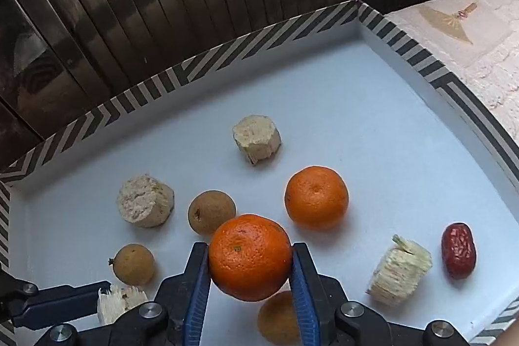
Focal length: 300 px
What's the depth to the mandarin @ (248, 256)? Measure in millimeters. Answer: I'd estimate 105mm.
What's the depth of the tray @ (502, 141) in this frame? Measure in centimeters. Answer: The camera is 12.4cm from the tray @ (502, 141).
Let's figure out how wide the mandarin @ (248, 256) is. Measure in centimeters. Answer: It measures about 3.1cm.
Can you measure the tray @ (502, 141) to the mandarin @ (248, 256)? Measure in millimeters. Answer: Best guess: 153mm.
